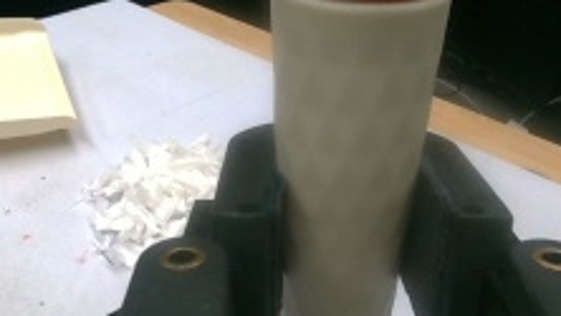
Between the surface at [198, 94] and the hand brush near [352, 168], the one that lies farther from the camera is the surface at [198, 94].
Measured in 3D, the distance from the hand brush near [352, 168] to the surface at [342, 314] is 1.2 inches.
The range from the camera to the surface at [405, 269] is 3.7 inches.
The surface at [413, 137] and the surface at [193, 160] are 13.7 inches apart.
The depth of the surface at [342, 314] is 3.7 inches.
